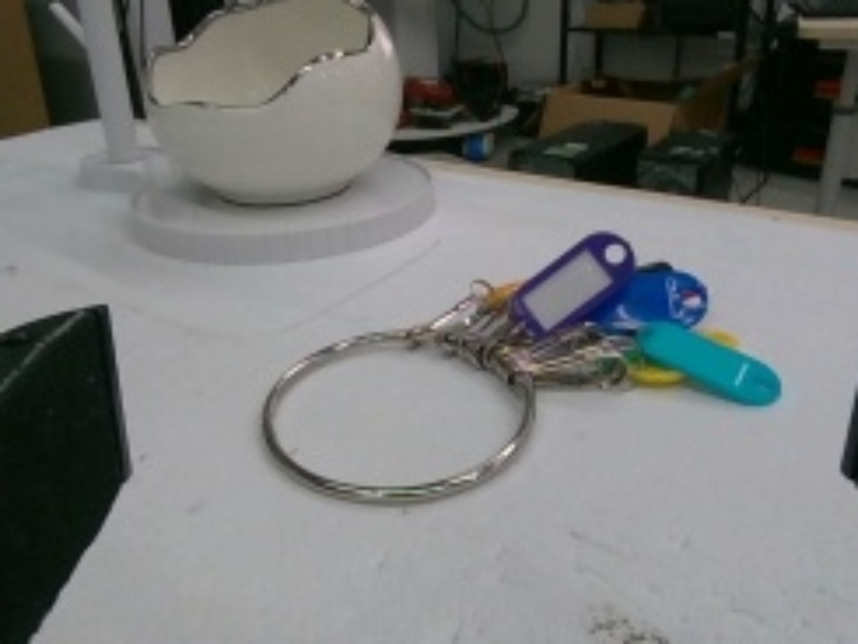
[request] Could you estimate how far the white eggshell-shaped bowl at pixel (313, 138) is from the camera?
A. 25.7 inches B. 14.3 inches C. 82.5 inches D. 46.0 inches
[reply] B.
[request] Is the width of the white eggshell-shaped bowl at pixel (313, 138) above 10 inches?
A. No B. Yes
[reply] A.
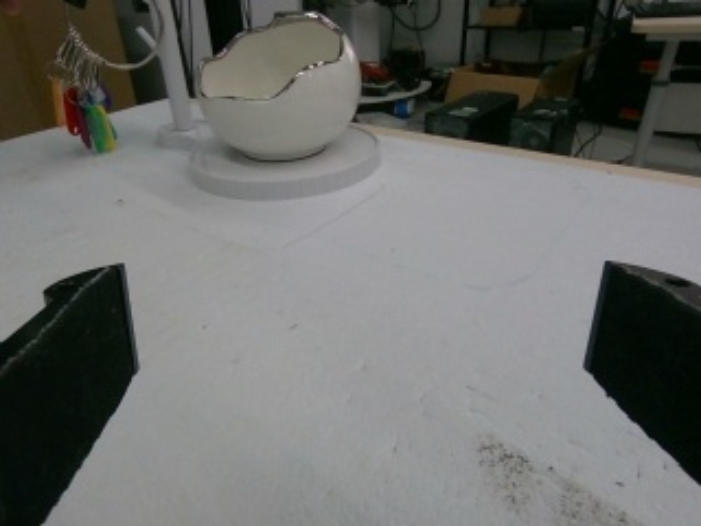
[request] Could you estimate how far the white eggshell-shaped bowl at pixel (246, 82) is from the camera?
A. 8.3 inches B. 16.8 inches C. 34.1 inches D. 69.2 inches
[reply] B.
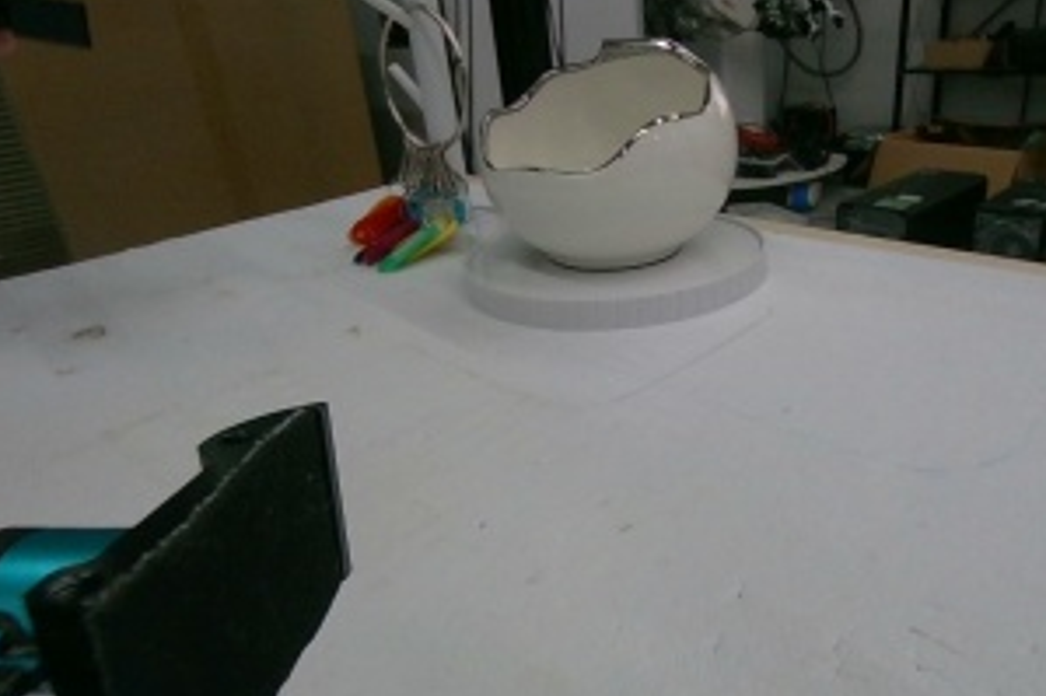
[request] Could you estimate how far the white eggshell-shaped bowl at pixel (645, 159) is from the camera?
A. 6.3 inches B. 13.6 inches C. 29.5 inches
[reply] B.
